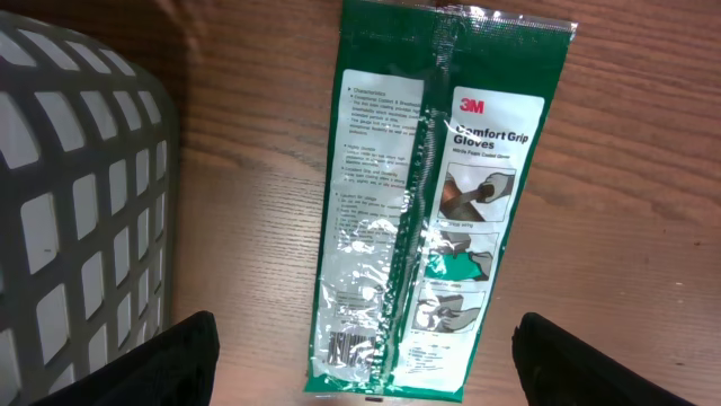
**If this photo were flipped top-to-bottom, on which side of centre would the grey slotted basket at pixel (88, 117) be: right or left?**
left

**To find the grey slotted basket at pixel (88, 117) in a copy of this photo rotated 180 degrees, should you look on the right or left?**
right

